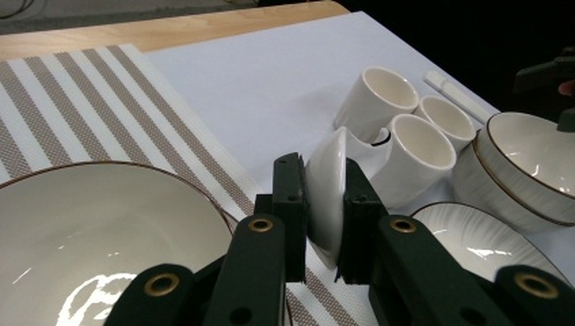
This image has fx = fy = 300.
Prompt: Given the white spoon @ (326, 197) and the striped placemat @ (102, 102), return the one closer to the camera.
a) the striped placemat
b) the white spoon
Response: b

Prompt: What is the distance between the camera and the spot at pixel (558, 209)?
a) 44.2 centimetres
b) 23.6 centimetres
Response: b

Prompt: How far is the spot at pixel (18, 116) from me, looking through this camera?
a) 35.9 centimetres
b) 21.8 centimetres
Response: b

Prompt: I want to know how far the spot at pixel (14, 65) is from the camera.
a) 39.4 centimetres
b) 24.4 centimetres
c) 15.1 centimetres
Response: b

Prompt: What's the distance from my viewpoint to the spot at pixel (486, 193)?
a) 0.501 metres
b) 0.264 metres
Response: b

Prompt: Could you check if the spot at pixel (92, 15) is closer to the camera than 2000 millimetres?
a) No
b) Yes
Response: b

